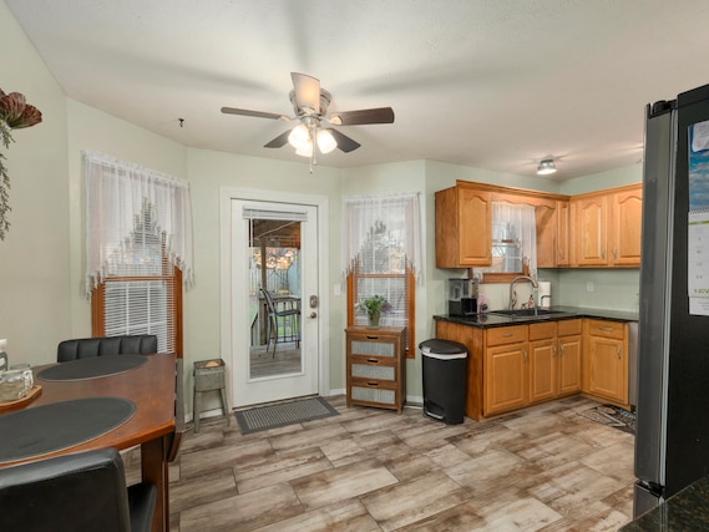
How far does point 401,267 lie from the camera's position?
145 inches

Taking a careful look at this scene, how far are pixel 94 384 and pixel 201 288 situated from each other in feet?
6.29

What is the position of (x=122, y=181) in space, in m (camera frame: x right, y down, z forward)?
(-1.77, -0.65, 2.53)

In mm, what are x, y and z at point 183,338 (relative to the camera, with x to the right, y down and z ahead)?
(-1581, 670, 3077)

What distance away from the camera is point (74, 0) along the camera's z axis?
4.73 ft

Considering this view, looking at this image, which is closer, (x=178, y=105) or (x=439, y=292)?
(x=178, y=105)

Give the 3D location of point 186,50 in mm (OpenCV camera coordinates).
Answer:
(-891, -1142, 1760)

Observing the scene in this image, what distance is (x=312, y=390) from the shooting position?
373 cm

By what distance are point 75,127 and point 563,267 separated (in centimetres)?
511

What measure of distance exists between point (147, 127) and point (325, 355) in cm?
274

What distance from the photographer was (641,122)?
269 cm

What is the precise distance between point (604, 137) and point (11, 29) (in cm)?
407

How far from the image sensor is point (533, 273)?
408 centimetres

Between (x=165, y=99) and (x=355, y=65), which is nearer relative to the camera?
(x=355, y=65)

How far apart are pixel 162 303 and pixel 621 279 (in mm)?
4871

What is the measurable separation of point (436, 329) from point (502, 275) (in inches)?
45.2

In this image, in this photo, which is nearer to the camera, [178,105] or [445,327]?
[178,105]

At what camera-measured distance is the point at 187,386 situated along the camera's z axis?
10.3 feet

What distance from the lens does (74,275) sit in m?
2.28

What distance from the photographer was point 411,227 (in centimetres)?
357

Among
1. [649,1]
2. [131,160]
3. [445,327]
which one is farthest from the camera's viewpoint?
[445,327]

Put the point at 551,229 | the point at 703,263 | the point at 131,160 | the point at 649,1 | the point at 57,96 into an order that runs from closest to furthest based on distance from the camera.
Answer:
the point at 703,263 < the point at 649,1 < the point at 57,96 < the point at 131,160 < the point at 551,229

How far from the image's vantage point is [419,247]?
3.56 meters
